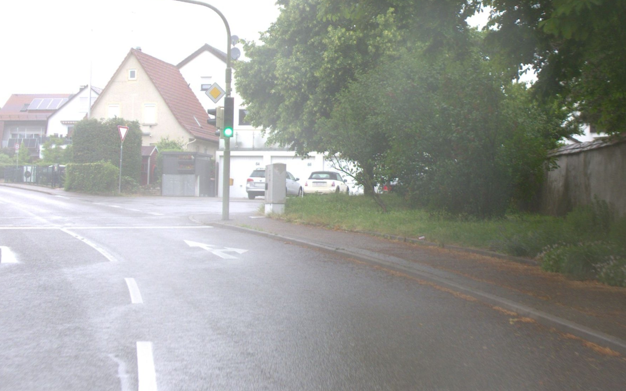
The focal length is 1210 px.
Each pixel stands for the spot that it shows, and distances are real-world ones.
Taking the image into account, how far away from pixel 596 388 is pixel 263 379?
2.33m

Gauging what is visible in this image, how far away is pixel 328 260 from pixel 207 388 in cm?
1073

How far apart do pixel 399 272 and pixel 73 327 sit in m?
6.45

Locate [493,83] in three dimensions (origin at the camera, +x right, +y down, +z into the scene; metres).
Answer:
(3.91, -2.40, 26.19)

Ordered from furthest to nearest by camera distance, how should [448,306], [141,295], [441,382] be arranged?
[141,295] > [448,306] > [441,382]

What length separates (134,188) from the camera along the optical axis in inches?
2208

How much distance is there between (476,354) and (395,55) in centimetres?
2310

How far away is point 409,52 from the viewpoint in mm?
35028

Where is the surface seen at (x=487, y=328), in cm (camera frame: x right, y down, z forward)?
(164, 124, 1135)

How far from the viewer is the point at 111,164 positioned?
56.4 metres

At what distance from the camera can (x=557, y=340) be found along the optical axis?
10.5m

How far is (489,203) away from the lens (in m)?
26.1

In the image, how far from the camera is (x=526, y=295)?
43.8 feet

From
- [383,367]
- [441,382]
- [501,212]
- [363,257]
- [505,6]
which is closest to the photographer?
[441,382]

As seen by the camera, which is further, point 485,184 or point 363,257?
point 485,184

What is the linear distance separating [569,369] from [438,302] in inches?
165

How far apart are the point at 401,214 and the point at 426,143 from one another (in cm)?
184

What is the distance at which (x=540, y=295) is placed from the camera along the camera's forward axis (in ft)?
43.6

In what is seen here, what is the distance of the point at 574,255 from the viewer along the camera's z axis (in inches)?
648

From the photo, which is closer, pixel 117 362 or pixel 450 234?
pixel 117 362

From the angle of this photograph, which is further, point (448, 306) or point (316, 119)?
point (316, 119)

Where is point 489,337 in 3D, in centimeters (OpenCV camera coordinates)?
(156, 124, 1070)

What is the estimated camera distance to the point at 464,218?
2450cm
